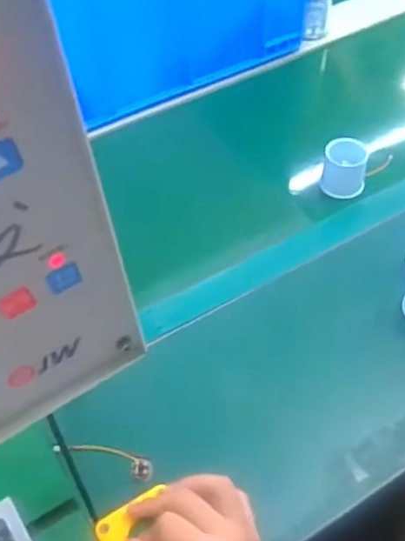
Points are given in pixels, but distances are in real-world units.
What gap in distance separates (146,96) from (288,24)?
24.5 centimetres

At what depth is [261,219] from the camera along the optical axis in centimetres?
83.3

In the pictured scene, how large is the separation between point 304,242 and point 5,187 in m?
0.607

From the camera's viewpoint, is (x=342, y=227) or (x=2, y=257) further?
(x=342, y=227)

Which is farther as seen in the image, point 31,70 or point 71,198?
point 71,198

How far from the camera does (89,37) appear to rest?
81.4 centimetres

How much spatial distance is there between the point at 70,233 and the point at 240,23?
800mm

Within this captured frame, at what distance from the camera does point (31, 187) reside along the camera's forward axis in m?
0.198

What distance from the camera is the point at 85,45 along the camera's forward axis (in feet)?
2.676

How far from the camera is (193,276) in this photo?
0.725 meters

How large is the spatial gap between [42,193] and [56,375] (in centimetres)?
9.1

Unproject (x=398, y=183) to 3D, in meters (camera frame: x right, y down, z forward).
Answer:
(0.256, -0.112, 0.829)

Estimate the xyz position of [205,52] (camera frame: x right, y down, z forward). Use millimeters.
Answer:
(5, -309, 938)

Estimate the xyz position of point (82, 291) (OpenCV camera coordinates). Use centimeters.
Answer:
(-4.5, 0.8, 23.9)

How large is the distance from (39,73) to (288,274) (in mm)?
576

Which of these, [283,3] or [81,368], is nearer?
[81,368]

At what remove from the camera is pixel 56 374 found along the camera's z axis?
0.261 meters

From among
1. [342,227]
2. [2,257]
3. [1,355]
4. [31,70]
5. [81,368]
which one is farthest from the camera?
[342,227]

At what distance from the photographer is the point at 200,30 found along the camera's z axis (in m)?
0.915

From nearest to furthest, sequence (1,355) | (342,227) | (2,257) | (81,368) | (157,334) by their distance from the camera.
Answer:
(2,257)
(1,355)
(81,368)
(157,334)
(342,227)

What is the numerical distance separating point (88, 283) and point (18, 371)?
0.157 ft

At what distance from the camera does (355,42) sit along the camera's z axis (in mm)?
2289

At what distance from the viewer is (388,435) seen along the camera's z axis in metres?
0.582
